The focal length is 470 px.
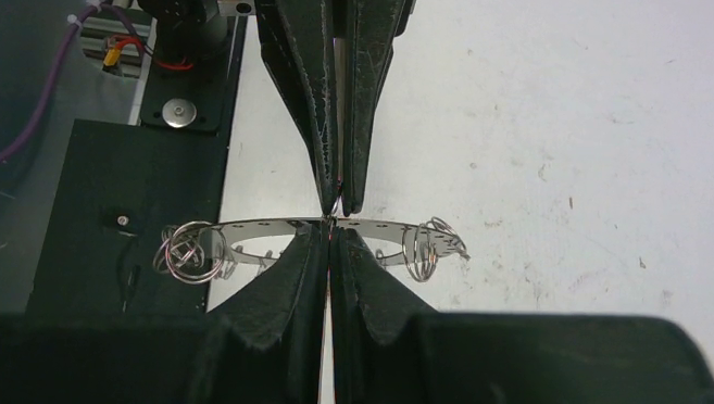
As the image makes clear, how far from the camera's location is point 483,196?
18.48 inches

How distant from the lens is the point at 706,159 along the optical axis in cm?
55.1

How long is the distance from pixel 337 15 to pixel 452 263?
0.334 m

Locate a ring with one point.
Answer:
(255, 227)

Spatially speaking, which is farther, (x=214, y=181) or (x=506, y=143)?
(x=506, y=143)

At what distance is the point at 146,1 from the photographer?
352 millimetres

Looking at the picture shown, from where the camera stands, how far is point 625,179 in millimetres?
515

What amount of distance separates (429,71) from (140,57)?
0.946 ft

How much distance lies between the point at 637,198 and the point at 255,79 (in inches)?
16.44

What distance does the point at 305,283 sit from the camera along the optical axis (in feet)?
0.330

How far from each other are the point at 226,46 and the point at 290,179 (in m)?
0.144

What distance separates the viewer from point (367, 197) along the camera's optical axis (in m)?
0.441

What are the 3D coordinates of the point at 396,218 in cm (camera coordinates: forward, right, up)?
(44.1, 3.6, -1.5)

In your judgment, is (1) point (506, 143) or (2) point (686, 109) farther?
(2) point (686, 109)

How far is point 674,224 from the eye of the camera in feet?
1.683

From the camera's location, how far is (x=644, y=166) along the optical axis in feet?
1.729

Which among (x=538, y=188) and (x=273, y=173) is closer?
(x=273, y=173)

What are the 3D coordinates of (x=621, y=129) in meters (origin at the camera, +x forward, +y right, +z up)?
(0.535, 0.296, 0.081)
